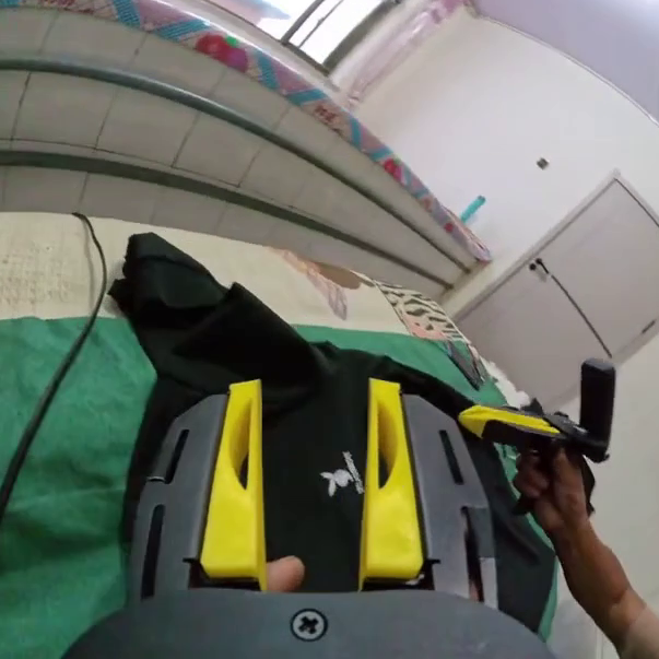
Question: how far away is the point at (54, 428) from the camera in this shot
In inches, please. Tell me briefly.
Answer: The point at (54, 428) appears at a camera distance of 7.0 inches.

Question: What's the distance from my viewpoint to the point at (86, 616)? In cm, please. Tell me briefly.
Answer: Measured from the camera, the point at (86, 616) is 11.0 centimeters away.

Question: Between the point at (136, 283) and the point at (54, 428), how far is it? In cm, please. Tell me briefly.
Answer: Measured point to point, the point at (54, 428) and the point at (136, 283) are 18.9 centimeters apart.

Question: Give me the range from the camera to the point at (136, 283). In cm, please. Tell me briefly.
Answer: The point at (136, 283) lies at roughly 31.5 centimeters from the camera.

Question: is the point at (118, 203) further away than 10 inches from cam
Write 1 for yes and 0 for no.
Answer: 1

